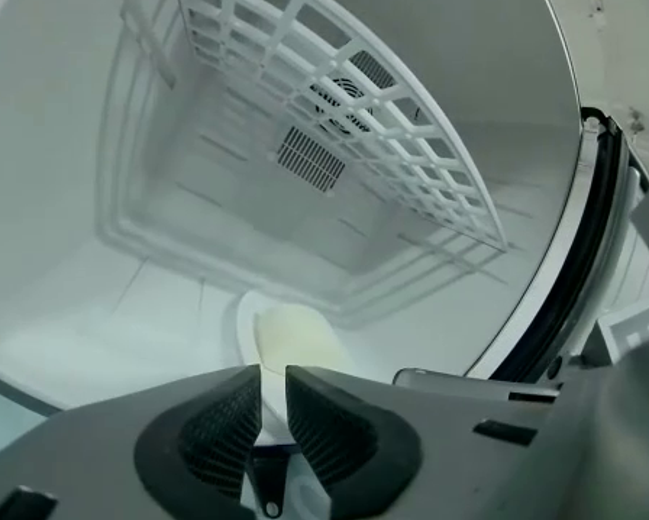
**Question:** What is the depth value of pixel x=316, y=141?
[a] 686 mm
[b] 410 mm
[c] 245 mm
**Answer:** c

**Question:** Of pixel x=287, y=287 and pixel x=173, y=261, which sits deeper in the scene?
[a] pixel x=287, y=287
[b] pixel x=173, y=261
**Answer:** a

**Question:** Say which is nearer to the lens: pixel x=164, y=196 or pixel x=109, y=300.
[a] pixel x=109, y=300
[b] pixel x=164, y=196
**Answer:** a

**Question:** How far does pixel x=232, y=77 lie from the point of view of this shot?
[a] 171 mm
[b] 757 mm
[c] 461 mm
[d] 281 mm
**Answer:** a

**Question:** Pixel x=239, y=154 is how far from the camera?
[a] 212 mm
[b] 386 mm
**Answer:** a

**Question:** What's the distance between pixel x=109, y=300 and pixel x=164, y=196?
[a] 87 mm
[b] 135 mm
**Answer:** b

